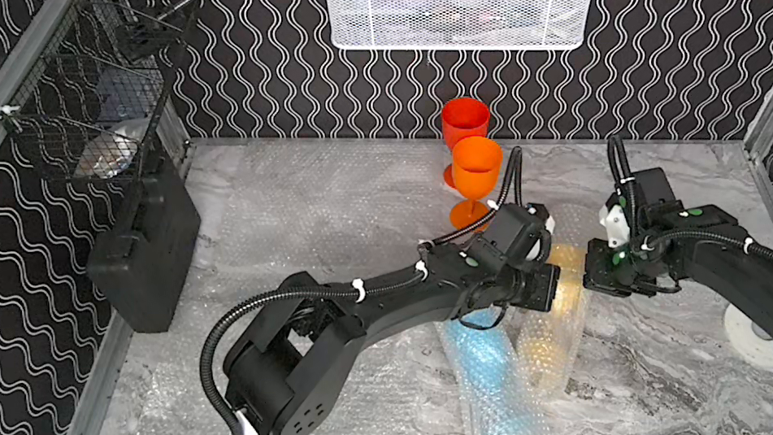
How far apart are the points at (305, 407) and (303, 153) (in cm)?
76.4
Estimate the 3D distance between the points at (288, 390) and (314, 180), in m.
0.681
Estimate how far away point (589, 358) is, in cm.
94.5
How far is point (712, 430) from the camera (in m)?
0.874
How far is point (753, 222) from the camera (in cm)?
109.3
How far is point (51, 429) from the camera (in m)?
0.882
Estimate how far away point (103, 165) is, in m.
0.788
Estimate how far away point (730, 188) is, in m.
1.162
